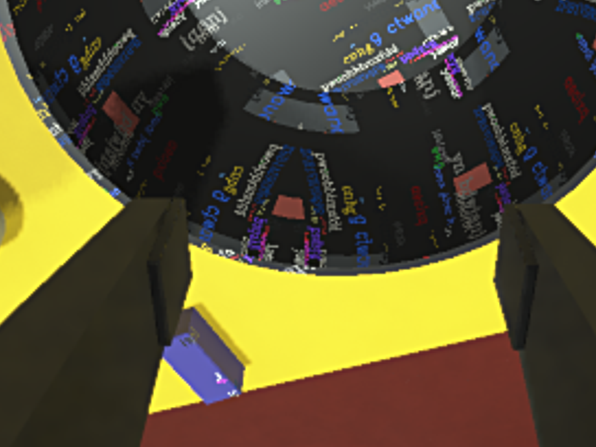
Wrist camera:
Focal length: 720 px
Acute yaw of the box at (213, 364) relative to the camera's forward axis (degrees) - 30°
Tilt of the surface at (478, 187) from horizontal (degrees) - 81°
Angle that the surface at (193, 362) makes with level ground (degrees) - 1°
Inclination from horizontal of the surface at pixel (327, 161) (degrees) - 67°
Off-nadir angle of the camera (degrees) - 41°
